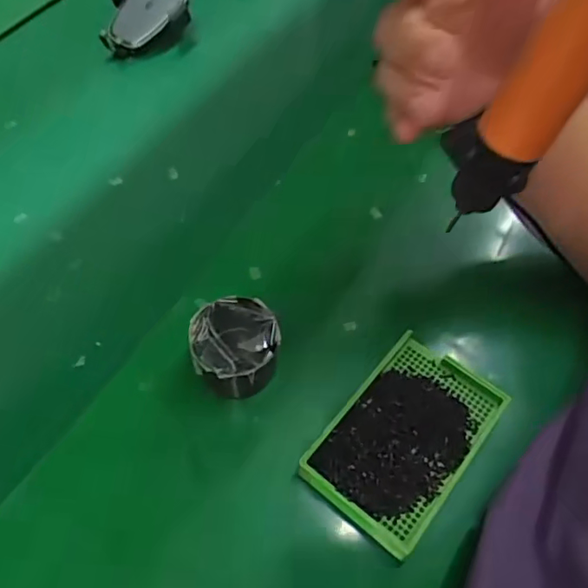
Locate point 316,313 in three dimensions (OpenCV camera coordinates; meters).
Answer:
(0.022, 0.019, 0.535)

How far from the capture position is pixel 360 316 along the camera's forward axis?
1.766ft

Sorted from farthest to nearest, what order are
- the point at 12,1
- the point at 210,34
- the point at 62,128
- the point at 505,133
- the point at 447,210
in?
the point at 210,34 > the point at 62,128 > the point at 12,1 > the point at 447,210 > the point at 505,133

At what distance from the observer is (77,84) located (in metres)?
0.709

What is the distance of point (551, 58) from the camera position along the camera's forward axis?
0.710 feet

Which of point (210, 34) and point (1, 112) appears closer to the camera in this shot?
point (1, 112)

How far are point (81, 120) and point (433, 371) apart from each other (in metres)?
0.622

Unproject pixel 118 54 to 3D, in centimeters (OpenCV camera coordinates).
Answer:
(-20.7, -28.2, 64.7)

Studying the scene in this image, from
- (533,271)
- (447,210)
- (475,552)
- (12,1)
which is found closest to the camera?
(475,552)

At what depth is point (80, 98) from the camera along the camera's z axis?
735 millimetres

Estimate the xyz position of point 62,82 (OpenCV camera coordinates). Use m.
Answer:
(-0.299, -0.272, 0.708)

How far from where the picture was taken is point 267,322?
15.93 inches

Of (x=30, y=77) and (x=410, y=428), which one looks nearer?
(x=410, y=428)

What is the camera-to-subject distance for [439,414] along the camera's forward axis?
40.1 cm

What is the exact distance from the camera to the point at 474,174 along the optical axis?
287mm

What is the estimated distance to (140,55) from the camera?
0.648 metres

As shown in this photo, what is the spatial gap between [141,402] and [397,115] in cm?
29.0

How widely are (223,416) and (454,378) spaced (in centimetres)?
18.8

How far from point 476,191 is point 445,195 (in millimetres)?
264

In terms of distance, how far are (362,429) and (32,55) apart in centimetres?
60.1

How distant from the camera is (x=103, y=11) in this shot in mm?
643

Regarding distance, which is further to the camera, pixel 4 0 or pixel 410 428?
pixel 4 0
